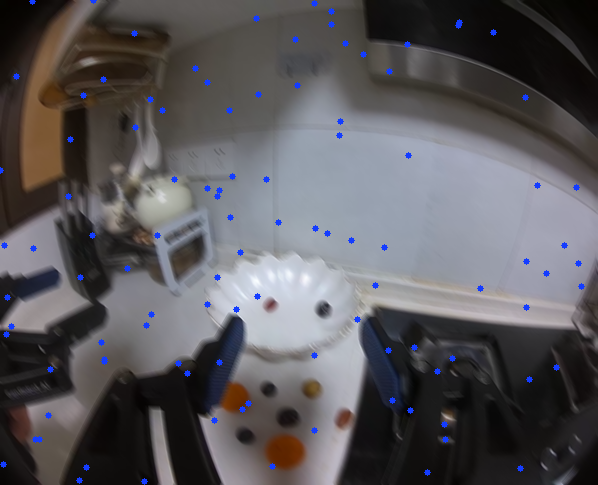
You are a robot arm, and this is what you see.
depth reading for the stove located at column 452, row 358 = 28.6 centimeters
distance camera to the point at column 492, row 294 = 42.9 centimeters
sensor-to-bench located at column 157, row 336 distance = 37.3 centimeters
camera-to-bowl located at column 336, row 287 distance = 48.1 centimeters
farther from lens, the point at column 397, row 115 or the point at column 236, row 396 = the point at column 397, row 115
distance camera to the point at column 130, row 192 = 47.5 centimeters
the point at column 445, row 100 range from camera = 30.4 centimeters
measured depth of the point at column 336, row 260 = 53.9 centimeters
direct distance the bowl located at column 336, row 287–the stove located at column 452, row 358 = 27.6 centimeters
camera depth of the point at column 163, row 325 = 40.0 centimeters
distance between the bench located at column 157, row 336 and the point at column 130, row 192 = 38.6 centimeters
